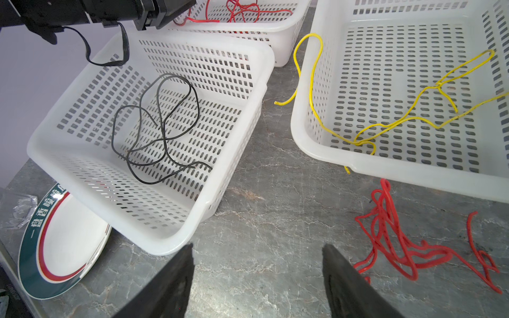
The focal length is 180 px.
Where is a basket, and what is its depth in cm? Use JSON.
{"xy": [158, 213], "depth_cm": 22.7}
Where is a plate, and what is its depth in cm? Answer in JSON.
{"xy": [66, 235], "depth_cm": 32.4}
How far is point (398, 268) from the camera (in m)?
0.199
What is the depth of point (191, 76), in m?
0.347
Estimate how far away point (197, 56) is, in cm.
30.5
